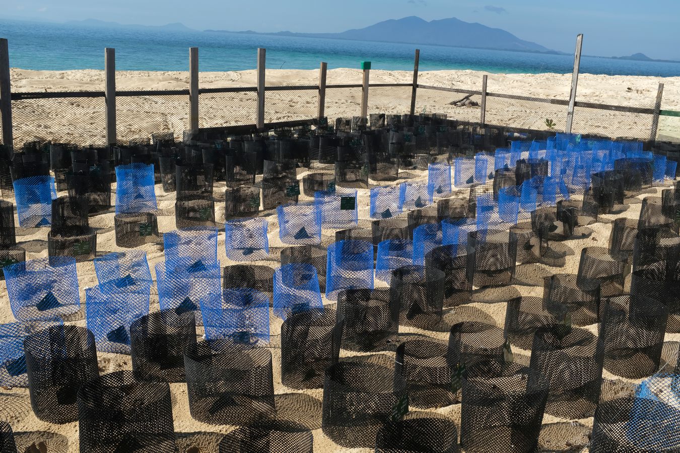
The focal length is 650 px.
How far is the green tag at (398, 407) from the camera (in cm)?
405.5
